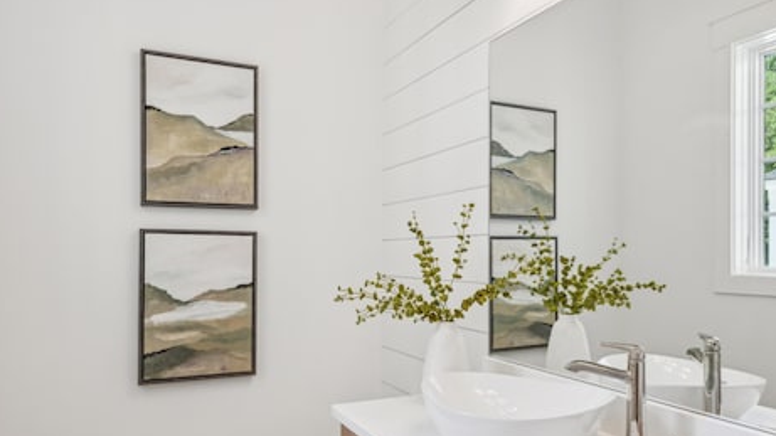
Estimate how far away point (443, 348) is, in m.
1.702
